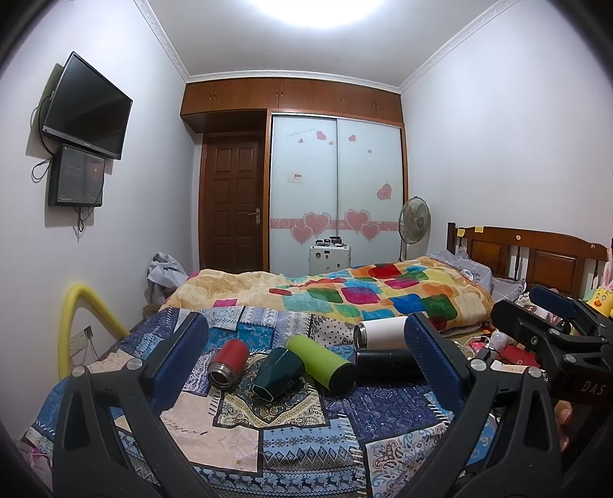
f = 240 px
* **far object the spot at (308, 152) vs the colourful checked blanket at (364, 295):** The spot at (308, 152)
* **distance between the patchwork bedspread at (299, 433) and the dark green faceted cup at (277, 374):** 4.5 in
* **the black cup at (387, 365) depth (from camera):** 14.8 in
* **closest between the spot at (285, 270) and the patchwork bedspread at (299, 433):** The patchwork bedspread at (299, 433)
